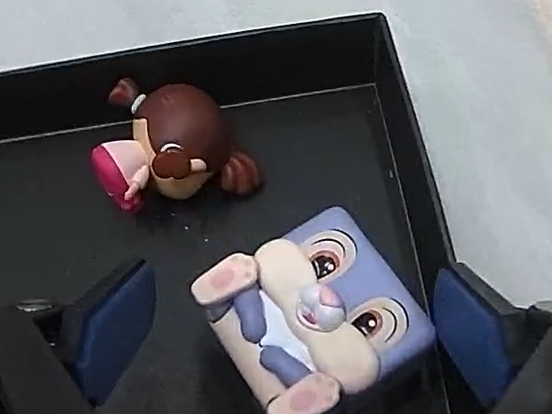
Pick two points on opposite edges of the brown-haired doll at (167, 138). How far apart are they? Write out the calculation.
Actual span ≈ 4.1 cm
Edge pixels: (93, 149), (231, 129)
Apparent span = √((231 - 93)² + (149 - 129)²) = 139 px
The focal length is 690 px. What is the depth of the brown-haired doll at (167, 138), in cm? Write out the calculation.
Depth = focal length · actual span / apparent span = 690 · 4.1 / 139 = 20.4 cm
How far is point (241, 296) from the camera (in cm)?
15.2
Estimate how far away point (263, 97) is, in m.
0.229
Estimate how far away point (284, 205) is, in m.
0.208
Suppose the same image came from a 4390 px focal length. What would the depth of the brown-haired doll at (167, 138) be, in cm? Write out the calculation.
Depth = focal length · actual span / apparent span = 4390 · 4.1 / 139 = 129.5 cm
